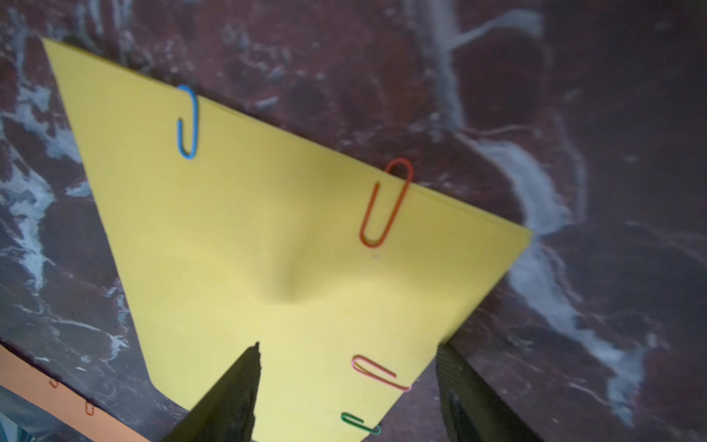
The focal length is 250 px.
<question>If the photo were a map with north at the top, would the red paperclip @ column 403, row 161 be south of the green paperclip @ column 347, row 418?
(A) yes
(B) no</question>
<answer>(B)</answer>
<question>Shifting the blue paperclip @ column 190, row 155 which way, right or left in the camera view, would widen the horizontal gap between it and the red paperclip @ column 403, row 161?
(A) right
(B) left</question>
<answer>(B)</answer>
<question>On a centred gripper, which side is a bumper pad against the blue paperclip @ column 190, row 155 least needed, right or left?
(A) left
(B) right</question>
<answer>(B)</answer>
